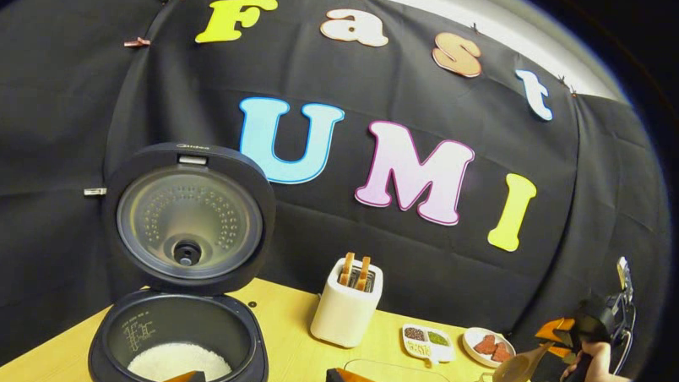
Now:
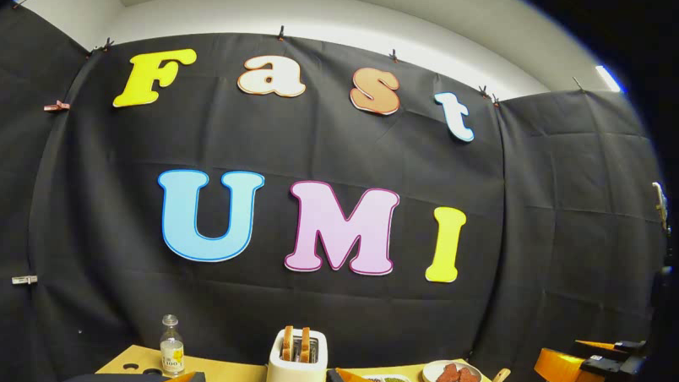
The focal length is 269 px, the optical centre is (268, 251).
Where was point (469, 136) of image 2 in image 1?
[548, 115]
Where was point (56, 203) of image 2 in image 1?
[133, 125]
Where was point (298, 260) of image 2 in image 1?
[368, 194]
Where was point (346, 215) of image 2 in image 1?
[421, 160]
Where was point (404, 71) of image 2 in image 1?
[486, 43]
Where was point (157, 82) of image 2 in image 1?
[239, 23]
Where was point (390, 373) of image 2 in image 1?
[433, 327]
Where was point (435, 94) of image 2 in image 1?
[516, 69]
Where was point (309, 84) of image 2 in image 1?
[392, 37]
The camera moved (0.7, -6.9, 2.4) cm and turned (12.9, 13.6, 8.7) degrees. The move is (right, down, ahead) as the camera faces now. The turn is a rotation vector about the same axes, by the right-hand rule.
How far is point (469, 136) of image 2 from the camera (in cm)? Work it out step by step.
In image 1: (548, 115)
Lens distortion: too large to triangulate
Estimated depth ~ 70.2 cm
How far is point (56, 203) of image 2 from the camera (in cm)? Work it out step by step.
In image 1: (133, 125)
Lens distortion: too large to triangulate
Estimated depth ~ 78.2 cm
